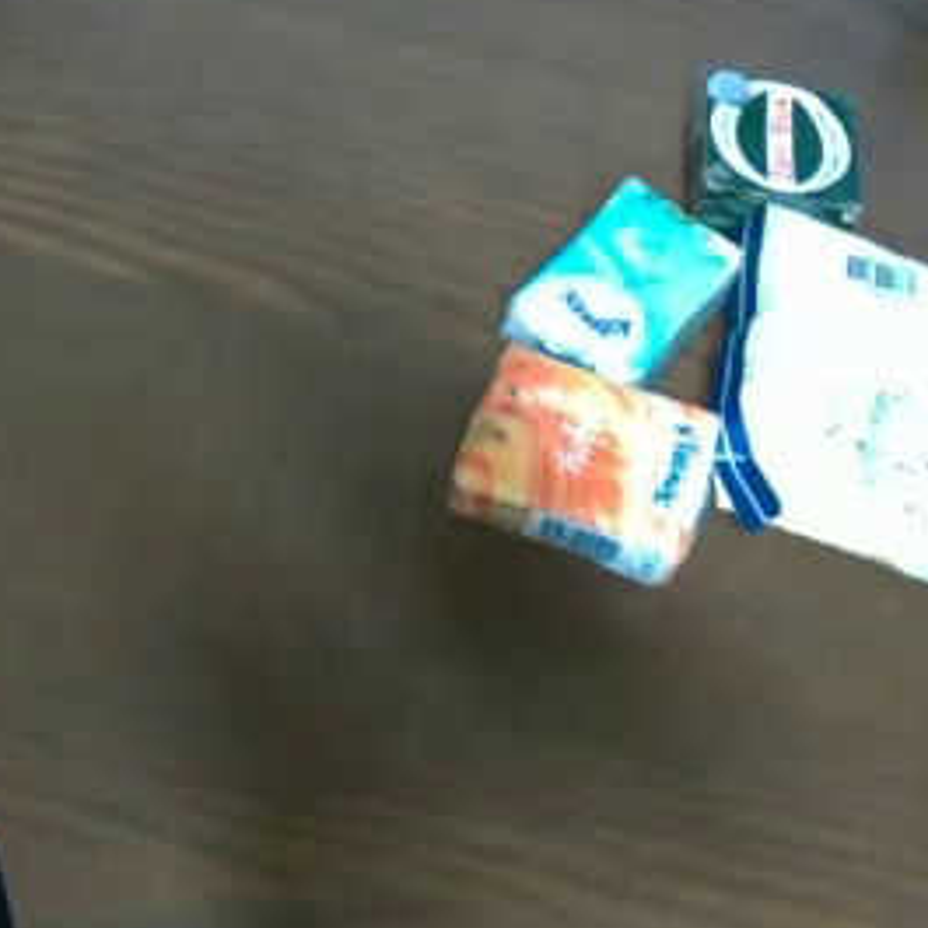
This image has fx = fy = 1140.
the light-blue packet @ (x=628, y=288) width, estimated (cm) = 5.0
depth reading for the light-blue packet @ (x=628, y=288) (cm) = 37.3
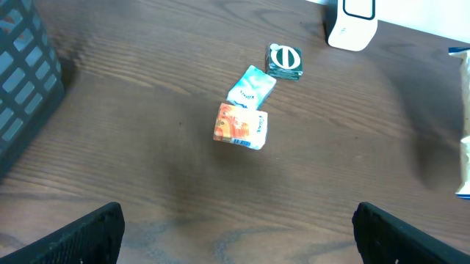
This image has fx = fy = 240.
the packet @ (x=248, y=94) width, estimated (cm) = 5.2
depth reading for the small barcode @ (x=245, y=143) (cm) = 34.6
